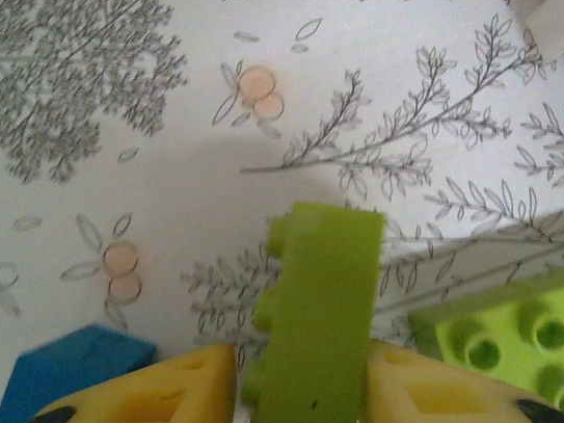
Q: Given 20 cm, is the spot at (479, 314) nearer the camera than that? True or false?
A: true
Q: Report the depth value at the spot at (354, 50). Give it in centimeters.
A: 12 cm
Q: Depth to the spot at (503, 156), please. Give it in centimeters.
A: 11 cm
Q: How far is the spot at (131, 5) from me, looking through this camera in centimeters?
A: 12 cm
Q: What's the distance to the spot at (388, 179) from the camera position in centimeters?
A: 11 cm
Q: Please tell me the depth of the spot at (182, 71) as seen from the camera. Give it in centimeters.
A: 12 cm
Q: What depth does the camera see the spot at (146, 165) at in centimeters?
A: 11 cm
